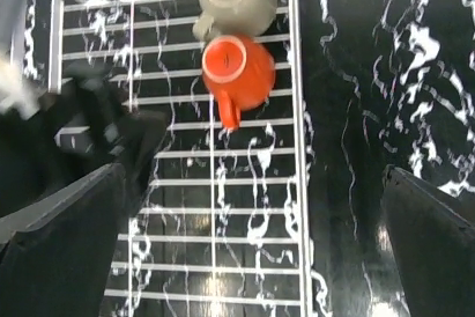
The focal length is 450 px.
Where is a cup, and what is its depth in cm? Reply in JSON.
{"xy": [239, 74], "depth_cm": 36.7}
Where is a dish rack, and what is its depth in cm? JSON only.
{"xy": [208, 301], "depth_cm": 45.0}
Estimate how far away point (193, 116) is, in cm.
48.1
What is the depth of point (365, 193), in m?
0.428
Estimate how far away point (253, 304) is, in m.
0.439
